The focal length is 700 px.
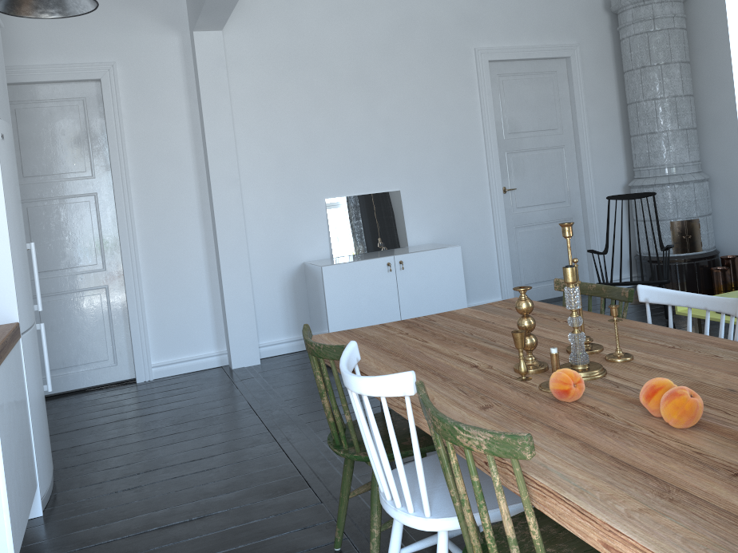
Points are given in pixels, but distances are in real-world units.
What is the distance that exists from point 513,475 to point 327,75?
4.94 meters

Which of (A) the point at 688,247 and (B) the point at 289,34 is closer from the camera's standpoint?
(B) the point at 289,34

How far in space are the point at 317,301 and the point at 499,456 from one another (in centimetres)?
438

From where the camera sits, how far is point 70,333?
17.8 feet

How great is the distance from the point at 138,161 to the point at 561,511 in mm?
4814

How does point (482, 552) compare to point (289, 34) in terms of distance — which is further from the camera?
point (289, 34)

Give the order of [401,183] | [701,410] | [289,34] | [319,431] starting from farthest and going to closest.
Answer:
[401,183] > [289,34] > [319,431] > [701,410]

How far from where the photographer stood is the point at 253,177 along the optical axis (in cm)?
574

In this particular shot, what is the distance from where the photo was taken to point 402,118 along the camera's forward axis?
20.2 ft

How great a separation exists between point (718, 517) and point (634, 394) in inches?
25.3

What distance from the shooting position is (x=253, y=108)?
5.69 meters

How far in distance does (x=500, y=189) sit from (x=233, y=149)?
253 centimetres

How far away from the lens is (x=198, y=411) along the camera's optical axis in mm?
4622

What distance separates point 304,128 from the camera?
19.2 feet

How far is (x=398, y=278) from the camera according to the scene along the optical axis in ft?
18.5

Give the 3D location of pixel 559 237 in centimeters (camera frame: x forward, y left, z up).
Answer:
(687, -187, 38)

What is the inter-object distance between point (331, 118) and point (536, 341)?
13.8 feet

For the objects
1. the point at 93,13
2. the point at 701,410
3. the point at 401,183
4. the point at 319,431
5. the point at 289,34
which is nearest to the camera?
the point at 701,410

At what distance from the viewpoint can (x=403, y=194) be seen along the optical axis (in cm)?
621

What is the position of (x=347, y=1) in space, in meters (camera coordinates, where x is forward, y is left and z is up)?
(5.89, 0.19, 2.39)

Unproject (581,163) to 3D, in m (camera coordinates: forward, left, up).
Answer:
(6.82, -2.09, 1.11)

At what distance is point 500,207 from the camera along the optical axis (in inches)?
257
